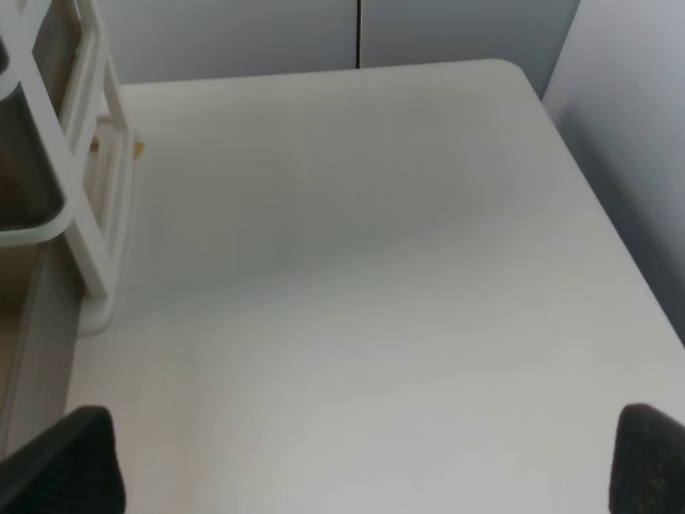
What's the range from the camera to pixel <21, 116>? approx. 325 millimetres
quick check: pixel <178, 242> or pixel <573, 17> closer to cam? pixel <178, 242>
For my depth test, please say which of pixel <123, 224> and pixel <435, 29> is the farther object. pixel <435, 29>
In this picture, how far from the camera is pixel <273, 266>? approx. 478 millimetres
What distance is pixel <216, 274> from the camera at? approx. 470 millimetres
